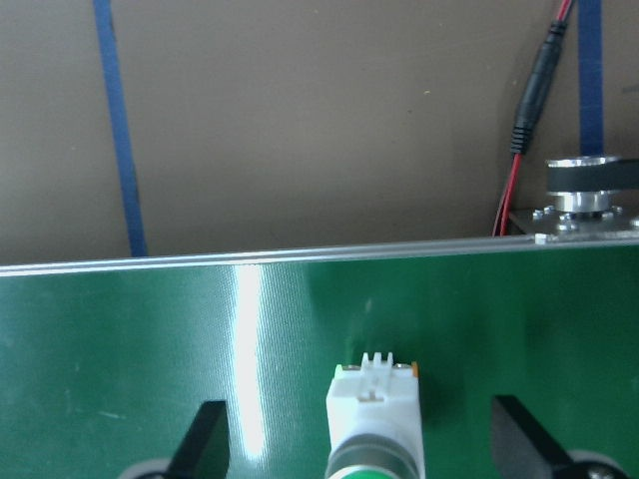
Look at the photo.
lens-to-button located at <373, 419> distance: 15.8 centimetres
the point at <221, 164> distance to camera: 25.2 centimetres
direct distance the button located at <373, 419>–the point at <382, 420>: 0.3 centimetres
the point at <453, 396> camera range: 17.7 centimetres
the point at <540, 36> range from camera: 21.2 centimetres
further back: the point at <449, 219> or the point at <382, 420>: the point at <449, 219>
